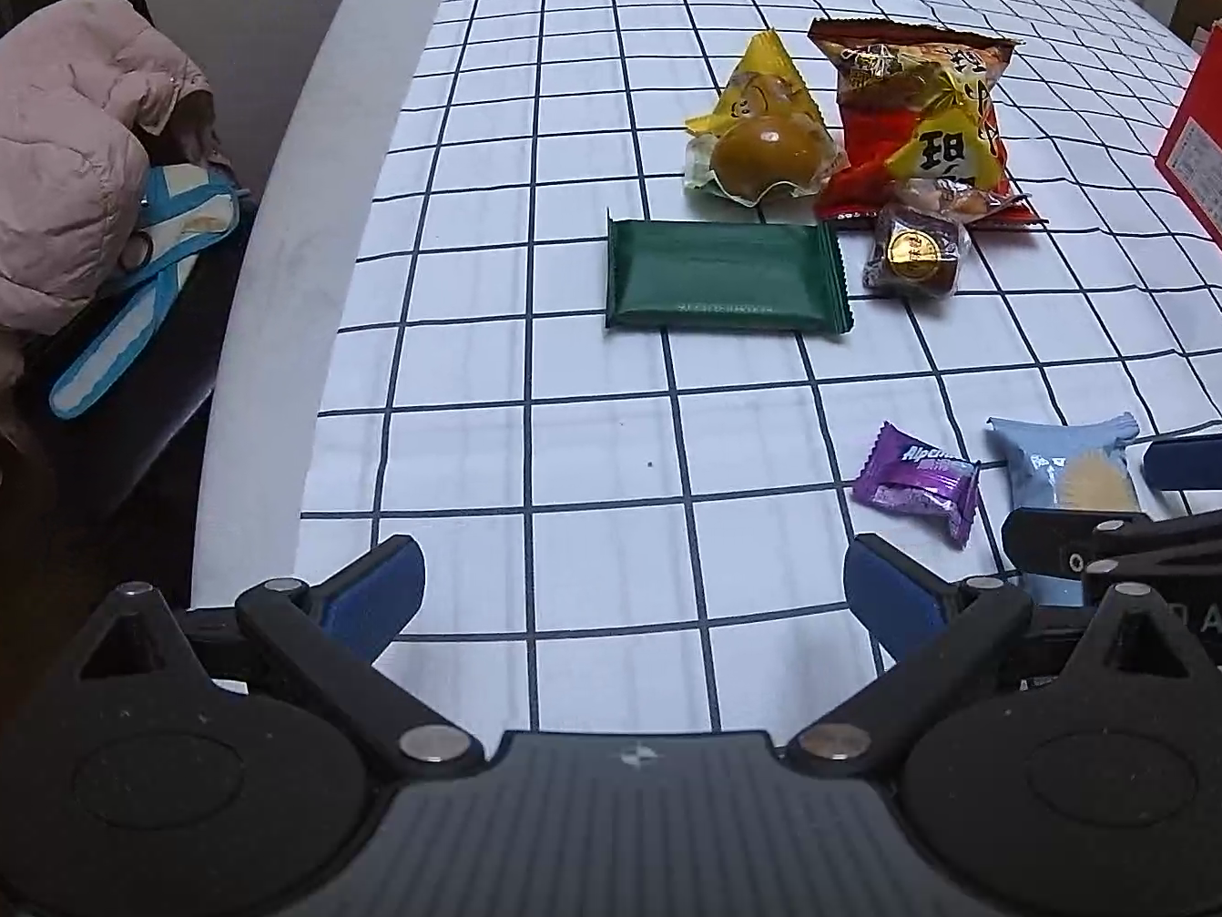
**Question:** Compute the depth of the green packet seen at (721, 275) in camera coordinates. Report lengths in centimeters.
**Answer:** 24.1 cm.

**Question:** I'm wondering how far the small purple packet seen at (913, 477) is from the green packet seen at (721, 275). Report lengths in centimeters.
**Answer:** 9.8 cm.

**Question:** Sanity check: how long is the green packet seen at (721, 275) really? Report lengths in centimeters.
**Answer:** 8.6 cm.

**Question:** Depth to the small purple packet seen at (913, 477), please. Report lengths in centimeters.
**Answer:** 19.5 cm.

